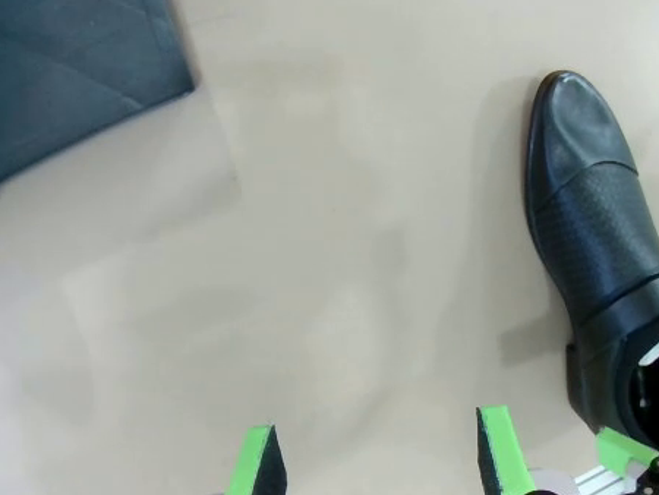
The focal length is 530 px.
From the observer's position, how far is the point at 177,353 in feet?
1.084

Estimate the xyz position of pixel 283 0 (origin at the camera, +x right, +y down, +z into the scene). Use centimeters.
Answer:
(-3.0, -15.0, 29.9)

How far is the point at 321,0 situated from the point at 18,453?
374 mm

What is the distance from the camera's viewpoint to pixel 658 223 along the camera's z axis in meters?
0.366

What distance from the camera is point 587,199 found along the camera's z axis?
0.986 feet

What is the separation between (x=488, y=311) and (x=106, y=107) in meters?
0.274

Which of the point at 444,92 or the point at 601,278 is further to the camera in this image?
the point at 444,92

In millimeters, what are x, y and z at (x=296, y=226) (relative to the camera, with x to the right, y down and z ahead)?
(-20, -13, 327)

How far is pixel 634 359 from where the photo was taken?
0.929ft

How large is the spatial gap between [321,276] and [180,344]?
3.99 inches

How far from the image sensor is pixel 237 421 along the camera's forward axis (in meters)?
0.345

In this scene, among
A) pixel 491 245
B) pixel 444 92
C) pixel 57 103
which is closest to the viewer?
pixel 57 103

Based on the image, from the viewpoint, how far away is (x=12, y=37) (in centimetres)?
21.1

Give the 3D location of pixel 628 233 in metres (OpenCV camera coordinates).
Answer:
(0.185, -0.012, 0.293)

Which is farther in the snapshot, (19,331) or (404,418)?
(404,418)

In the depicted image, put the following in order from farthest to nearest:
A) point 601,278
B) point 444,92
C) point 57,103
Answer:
1. point 444,92
2. point 601,278
3. point 57,103

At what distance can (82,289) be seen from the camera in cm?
31.4

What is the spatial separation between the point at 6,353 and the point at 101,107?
0.627ft

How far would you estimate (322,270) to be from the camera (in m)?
0.335

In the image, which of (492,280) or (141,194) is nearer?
(141,194)

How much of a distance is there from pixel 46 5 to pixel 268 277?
206 millimetres

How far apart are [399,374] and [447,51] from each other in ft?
0.715

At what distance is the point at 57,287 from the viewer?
1.019 ft
